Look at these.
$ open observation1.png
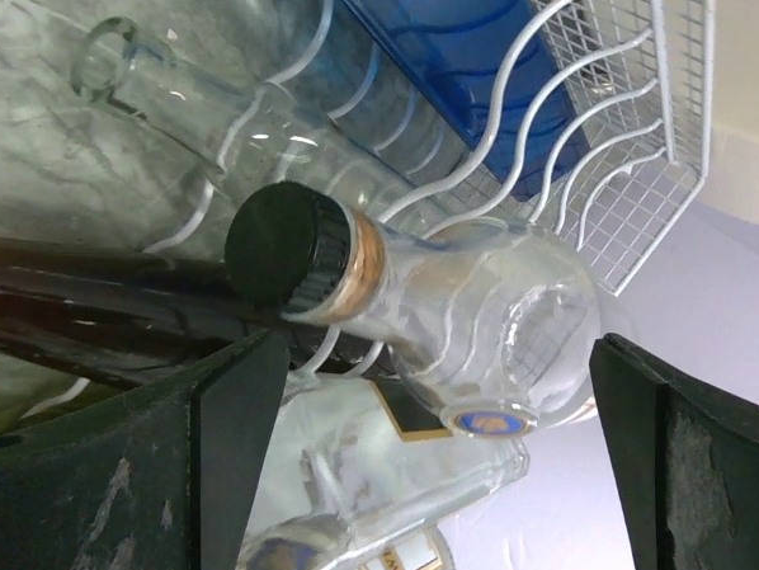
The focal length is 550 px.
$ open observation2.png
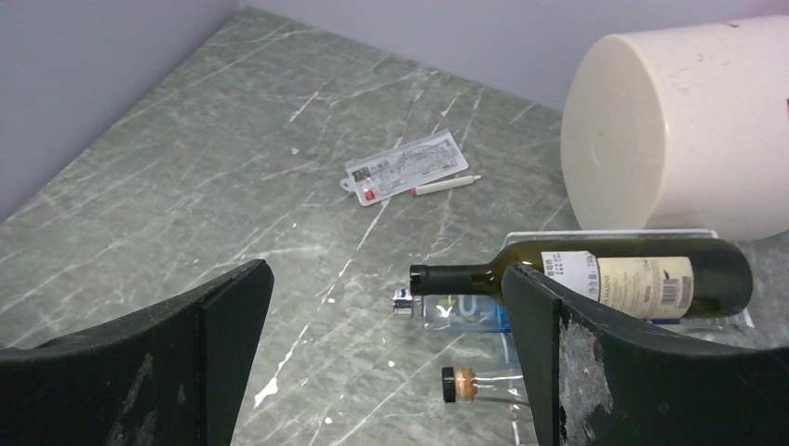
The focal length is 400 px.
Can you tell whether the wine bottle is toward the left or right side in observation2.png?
right
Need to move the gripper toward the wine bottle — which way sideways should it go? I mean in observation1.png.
left
